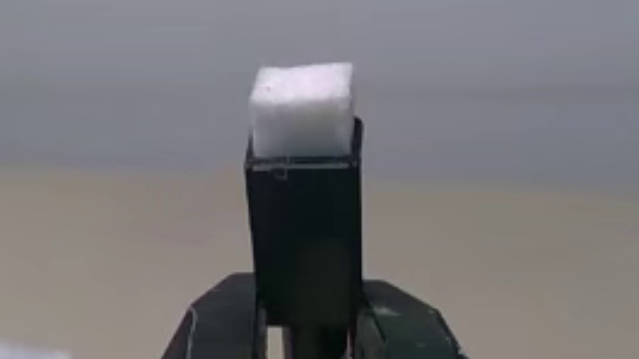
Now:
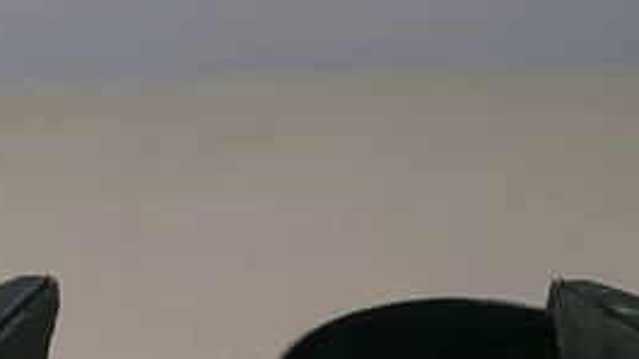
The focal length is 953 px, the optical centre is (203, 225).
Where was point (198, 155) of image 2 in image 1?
[460, 285]
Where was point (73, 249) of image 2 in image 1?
out of view
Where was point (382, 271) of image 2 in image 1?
out of view
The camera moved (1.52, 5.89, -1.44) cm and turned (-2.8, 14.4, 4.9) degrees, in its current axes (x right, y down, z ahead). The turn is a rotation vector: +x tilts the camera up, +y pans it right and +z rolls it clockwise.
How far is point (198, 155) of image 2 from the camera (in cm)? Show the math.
In image 1: (460, 285)
Lens distortion: small
With the camera's turn undone = (460, 285) rotated by (2.8, -14.4, -4.9) degrees = (217, 226)
Parallax in y = 226 - 155 = 71 px
Pixels from centre = 226 - 225 = 1 px
Depth = (focal length * move down - pixels from centre * move ahead) / parallax = (953 * 5.89 - 1 * (-1.44)) / 71 = (5613.17 - (-1.44)) / 71 = 5614.61 / 71 = 79.1 cm
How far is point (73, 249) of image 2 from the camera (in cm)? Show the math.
In image 1: out of view, so can't triangulate
Estimated depth ≈ 60.6 cm
